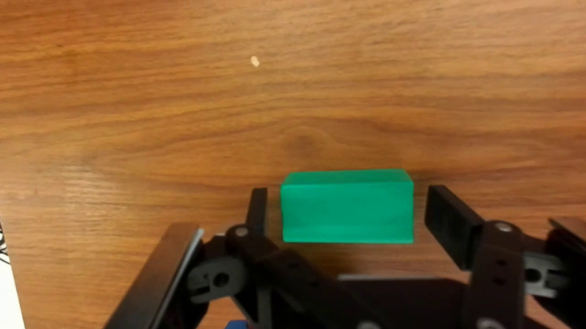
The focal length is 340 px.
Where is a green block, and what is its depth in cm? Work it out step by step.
Pixel: (349, 206)
Opposite edges: (281, 206), (413, 206)
Span in pixels = 413 - 281 = 132 px
Real span ≈ 6.0 cm
Depth = focal length · real span / span in pixels = 340 · 6.0 / 132 = 15.5 cm
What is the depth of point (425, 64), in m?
0.166
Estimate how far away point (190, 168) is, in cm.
19.8
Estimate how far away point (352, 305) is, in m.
0.074
